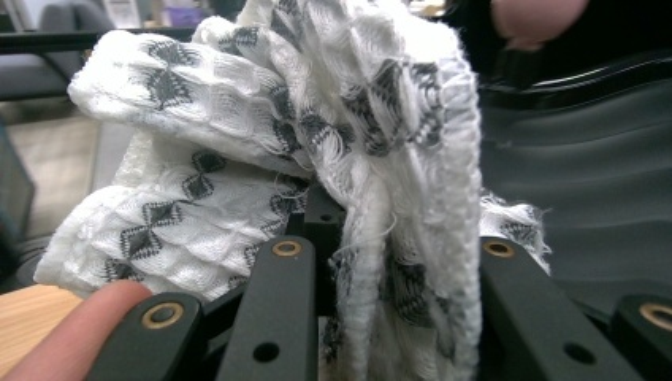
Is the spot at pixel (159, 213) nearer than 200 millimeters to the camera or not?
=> yep
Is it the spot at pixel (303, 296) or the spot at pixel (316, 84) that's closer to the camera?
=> The spot at pixel (303, 296) is nearer the lens.
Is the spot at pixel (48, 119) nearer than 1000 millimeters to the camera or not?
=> nope
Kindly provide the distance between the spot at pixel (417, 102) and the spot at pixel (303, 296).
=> It's about 42 millimeters.
